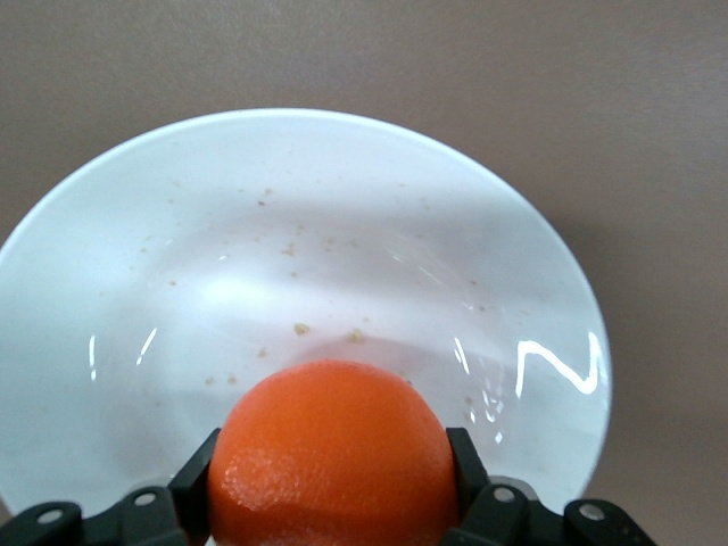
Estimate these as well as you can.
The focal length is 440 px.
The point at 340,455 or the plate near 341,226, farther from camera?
plate near 341,226

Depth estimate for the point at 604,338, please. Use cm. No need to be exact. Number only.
18

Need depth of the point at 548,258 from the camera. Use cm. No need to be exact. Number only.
16

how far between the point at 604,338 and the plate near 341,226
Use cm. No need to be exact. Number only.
12

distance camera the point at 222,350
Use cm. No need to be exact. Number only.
18

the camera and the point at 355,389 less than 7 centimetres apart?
no

